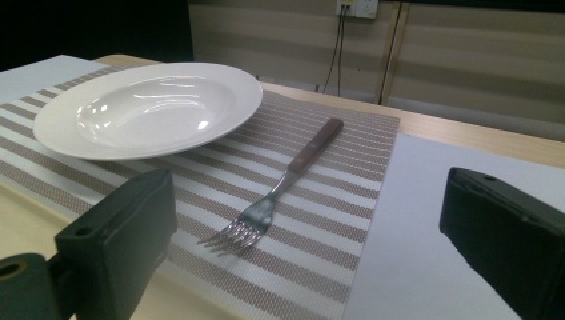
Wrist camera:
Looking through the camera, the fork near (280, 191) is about 23.1cm away.
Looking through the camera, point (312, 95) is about 42.9cm away.
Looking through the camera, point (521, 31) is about 106.6cm away.
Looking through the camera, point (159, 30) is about 108.5cm away.
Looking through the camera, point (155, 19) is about 105.4cm away.
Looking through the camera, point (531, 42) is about 106.7cm away.
